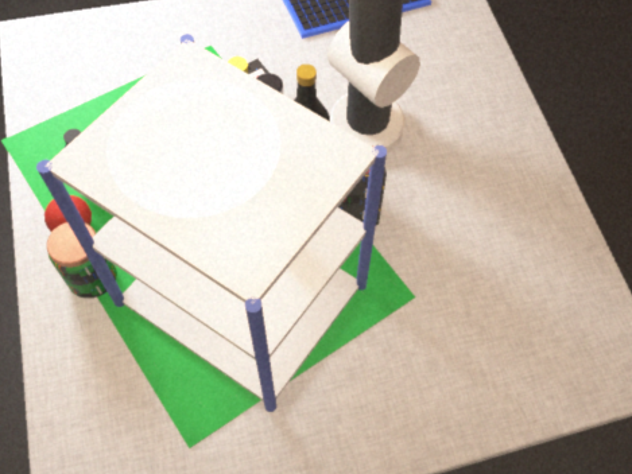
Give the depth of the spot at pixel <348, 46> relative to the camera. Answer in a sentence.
That's 1.23 m.
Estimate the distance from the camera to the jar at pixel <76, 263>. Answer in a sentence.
It's 1.15 m away.
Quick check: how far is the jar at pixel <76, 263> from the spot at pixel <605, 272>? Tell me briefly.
Close to 0.89 m.
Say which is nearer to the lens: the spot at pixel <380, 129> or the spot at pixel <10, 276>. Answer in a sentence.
The nearer one is the spot at pixel <380, 129>.
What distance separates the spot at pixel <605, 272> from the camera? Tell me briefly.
Around 1.29 m.
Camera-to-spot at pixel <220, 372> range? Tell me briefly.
About 1.20 m from the camera.
